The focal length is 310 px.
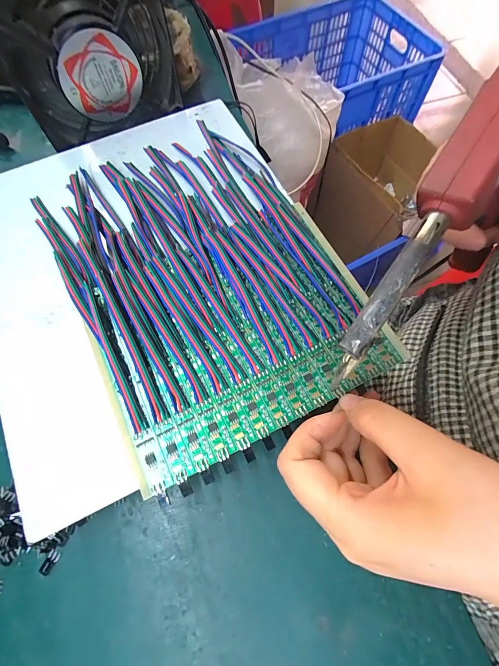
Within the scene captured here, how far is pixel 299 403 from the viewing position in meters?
0.177

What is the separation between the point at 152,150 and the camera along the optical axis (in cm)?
23.9

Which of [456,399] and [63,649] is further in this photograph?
[456,399]

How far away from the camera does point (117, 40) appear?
8.82 inches

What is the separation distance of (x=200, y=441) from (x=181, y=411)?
0.064 feet

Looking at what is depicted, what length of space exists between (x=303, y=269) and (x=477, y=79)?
2198 mm

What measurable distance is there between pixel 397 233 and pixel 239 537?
875 millimetres

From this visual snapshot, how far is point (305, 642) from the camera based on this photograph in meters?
0.165

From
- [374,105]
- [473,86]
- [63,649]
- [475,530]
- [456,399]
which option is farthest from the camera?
[473,86]

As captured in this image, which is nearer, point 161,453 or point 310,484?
point 310,484

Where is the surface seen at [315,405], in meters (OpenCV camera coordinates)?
(0.037, 0.040, 0.177)

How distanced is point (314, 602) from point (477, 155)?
24.0 cm

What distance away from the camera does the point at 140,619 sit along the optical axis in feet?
0.561

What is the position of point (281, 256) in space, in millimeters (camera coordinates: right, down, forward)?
(22, -52, 211)

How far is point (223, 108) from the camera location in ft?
0.882

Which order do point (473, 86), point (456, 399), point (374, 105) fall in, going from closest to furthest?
point (456, 399) < point (374, 105) < point (473, 86)

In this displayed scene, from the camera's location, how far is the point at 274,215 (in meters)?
0.217

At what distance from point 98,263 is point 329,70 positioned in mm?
1495

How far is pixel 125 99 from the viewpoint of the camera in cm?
25.9

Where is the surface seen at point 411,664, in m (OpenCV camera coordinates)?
(0.082, 0.169, 0.160)

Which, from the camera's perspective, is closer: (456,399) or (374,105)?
(456,399)

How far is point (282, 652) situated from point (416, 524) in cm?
11.4

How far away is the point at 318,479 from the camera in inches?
5.44
